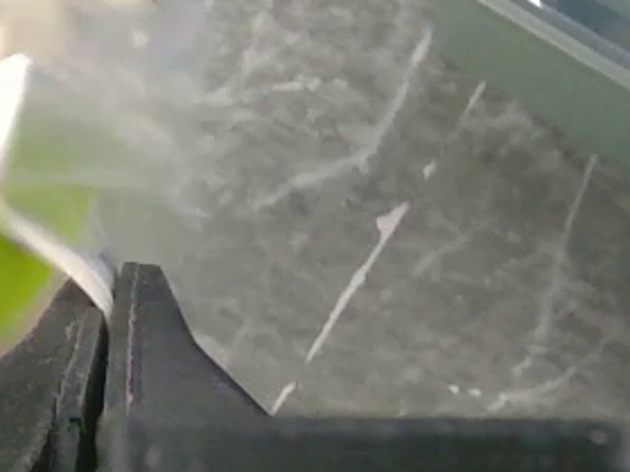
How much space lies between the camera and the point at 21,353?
0.101 metres

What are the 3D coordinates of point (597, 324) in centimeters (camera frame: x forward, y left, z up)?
(54.6, -14.4, -4.5)

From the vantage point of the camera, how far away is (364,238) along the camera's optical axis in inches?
21.56

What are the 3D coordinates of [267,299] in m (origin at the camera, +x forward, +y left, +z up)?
(0.535, 0.027, -0.034)

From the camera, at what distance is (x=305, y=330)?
532 mm

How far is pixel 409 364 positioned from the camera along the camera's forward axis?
533 millimetres

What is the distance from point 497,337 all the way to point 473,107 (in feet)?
0.426

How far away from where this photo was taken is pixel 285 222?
1.792ft

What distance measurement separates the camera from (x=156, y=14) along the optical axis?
0.567 meters

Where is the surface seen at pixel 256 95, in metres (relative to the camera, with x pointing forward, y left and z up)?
(0.564, 0.035, 0.081)

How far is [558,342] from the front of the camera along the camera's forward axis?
1.777 ft

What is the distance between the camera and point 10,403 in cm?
8.7

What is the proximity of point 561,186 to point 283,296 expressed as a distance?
165 mm

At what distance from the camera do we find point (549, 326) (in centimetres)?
54.4

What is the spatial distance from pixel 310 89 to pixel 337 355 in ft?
0.499

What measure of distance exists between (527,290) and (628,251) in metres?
0.059
